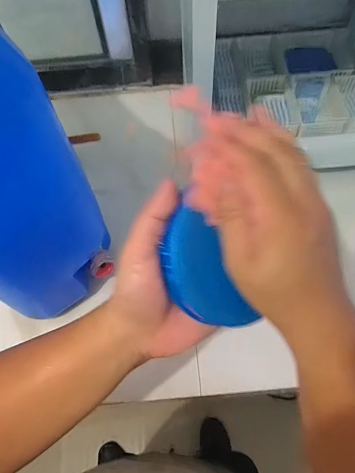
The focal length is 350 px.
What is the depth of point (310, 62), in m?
0.69
